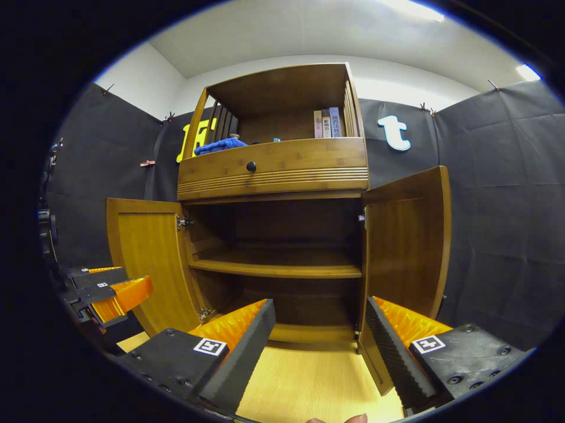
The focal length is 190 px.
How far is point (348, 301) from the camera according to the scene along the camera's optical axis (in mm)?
650

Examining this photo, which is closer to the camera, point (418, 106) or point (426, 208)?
point (426, 208)

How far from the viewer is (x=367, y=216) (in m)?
0.361

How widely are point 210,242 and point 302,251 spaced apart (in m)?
0.351

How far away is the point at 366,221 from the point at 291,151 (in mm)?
249

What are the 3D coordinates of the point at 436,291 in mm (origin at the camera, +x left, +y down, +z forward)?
(-145, 90, 121)

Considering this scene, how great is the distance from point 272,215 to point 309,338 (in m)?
0.581

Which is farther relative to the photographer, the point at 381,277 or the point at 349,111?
the point at 349,111

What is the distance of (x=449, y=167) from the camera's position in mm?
772

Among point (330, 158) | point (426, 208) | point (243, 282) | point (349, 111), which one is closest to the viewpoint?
point (426, 208)

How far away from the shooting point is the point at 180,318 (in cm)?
40.0

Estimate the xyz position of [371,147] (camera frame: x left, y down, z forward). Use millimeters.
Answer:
(-471, -407, 895)

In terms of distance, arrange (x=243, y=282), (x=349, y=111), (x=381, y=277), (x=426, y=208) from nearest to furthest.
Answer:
(x=426, y=208), (x=381, y=277), (x=349, y=111), (x=243, y=282)

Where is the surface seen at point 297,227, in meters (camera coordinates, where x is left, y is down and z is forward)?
(-0.064, 0.077, 0.810)

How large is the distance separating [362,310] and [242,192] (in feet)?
1.445

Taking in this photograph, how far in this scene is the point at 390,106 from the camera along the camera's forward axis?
88.5 cm

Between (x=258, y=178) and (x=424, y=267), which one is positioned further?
(x=258, y=178)

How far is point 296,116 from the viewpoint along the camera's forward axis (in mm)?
797

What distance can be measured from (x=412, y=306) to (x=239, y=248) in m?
0.715

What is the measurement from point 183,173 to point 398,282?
592mm

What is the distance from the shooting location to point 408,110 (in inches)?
34.02

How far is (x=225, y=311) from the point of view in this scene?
621mm

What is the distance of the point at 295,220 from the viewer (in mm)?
812
